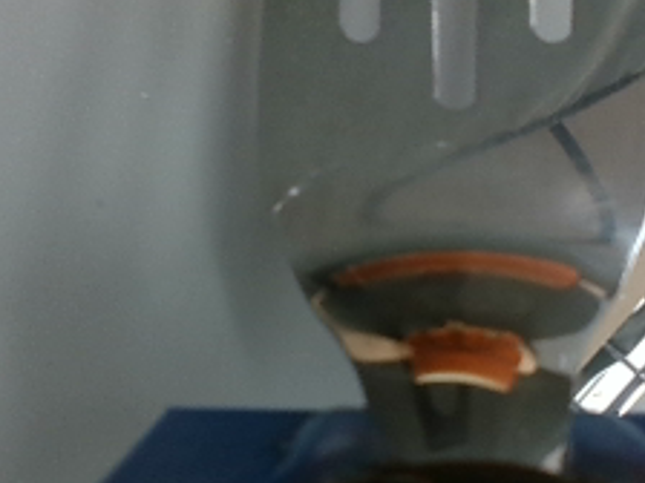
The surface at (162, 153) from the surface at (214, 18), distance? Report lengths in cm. 2.4 centimetres
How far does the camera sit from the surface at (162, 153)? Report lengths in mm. 147 millimetres
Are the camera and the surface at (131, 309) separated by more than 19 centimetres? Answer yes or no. no
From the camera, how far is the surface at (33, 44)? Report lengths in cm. 15.4 centimetres
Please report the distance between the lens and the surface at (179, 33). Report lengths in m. 0.150 metres
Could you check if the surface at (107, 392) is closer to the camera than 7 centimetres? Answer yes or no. no
